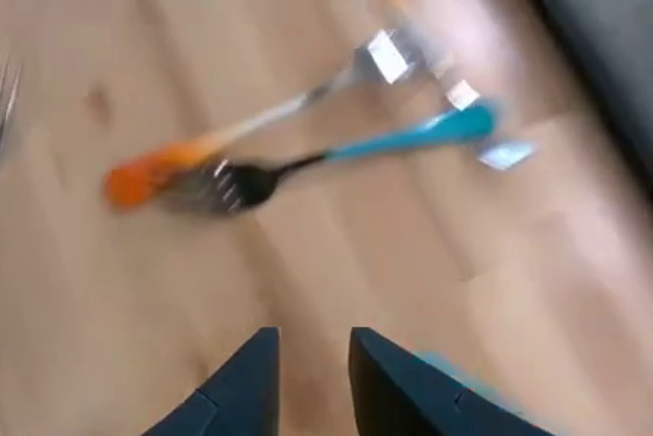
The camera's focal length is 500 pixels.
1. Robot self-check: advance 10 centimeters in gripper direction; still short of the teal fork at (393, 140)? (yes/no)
yes
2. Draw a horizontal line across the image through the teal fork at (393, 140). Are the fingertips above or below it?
The fingertips appear below the teal fork at (393, 140) in the image.
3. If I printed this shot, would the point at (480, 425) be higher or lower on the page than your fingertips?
The point at (480, 425) is lower in the shot.
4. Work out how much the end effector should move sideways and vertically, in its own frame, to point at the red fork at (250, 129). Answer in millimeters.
To center the red fork at (250, 129) on the tool axis, the gripper moves 26 millimeters left and 32 millimeters up.
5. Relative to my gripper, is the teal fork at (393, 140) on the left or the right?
Confirmed: right.
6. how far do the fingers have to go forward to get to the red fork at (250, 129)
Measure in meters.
About 0.172 meters, forward only.
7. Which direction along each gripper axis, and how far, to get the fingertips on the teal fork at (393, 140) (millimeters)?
Go 51 millimeters right, 26 millimeters up and 178 millimeters forward.
